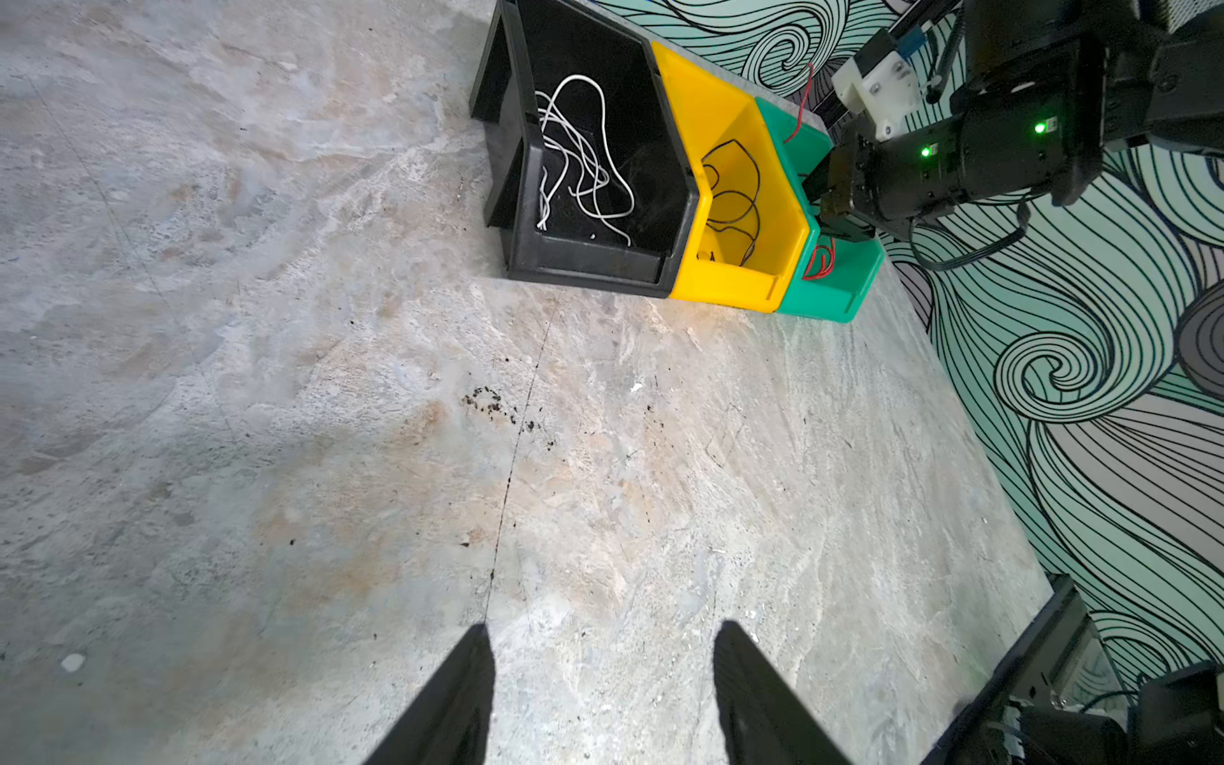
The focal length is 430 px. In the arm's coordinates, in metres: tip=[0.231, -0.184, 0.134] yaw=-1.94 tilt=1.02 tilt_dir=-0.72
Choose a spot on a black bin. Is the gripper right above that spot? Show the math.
Black bin: pixel (550, 41)
Going straight down, the gripper lands at: (460, 633)
Gap right in the picture ≈ 0.002 m
Gap up in the picture ≈ 0.348 m
Picture right, in the arm's axes = (cos(yaw), sin(yaw)) = (cos(-1.94), sin(-1.94)) = (-0.361, -0.933)
Picture up, in the arm's axes = (-sin(yaw), cos(yaw)) = (0.933, -0.361)
Move = gap right × picture right + gap up × picture up = 0.002 × (-0.361, -0.933) + 0.348 × (0.933, -0.361) = (0.324, -0.127) m
Goal = tip + move = (0.231, -0.184) + (0.324, -0.127) = (0.555, -0.311) m
Length of the move = √(0.324² + (-0.127)²) = 0.348 m
Lined up (within 0.02 m)? 0.348 ≥ 0.02, so no
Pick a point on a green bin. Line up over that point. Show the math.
Green bin: pixel (822, 298)
Going straight down, the gripper lands at: (460, 633)
Gap right in the picture ≈ 0.292 m
Gap up in the picture ≈ 0.257 m
Picture right, in the arm's axes = (cos(yaw), sin(yaw)) = (cos(-1.94), sin(-1.94)) = (-0.361, -0.933)
Picture up, in the arm's axes = (-sin(yaw), cos(yaw)) = (0.933, -0.361)
Move = gap right × picture right + gap up × picture up = 0.292 × (-0.361, -0.933) + 0.257 × (0.933, -0.361) = (0.134, -0.365) m
Goal = tip + move = (0.231, -0.184) + (0.134, -0.365) = (0.365, -0.549) m
Length of the move = √(0.134² + (-0.365)²) = 0.389 m
Lined up before the move (within 0.02 m)? 0.389 ≥ 0.02, so no
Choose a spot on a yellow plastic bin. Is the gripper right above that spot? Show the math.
Yellow plastic bin: pixel (716, 113)
Going straight down, the gripper lands at: (460, 633)
Gap right in the picture ≈ 0.159 m
Gap up in the picture ≈ 0.385 m
Picture right, in the arm's axes = (cos(yaw), sin(yaw)) = (cos(-1.94), sin(-1.94)) = (-0.361, -0.933)
Picture up, in the arm's axes = (-sin(yaw), cos(yaw)) = (0.933, -0.361)
Move = gap right × picture right + gap up × picture up = 0.159 × (-0.361, -0.933) + 0.385 × (0.933, -0.361) = (0.302, -0.287) m
Goal = tip + move = (0.231, -0.184) + (0.302, -0.287) = (0.533, -0.471) m
Length of the move = √(0.302² + (-0.287)²) = 0.417 m
Lined up (within 0.02 m)? 0.417 ≥ 0.02, so no
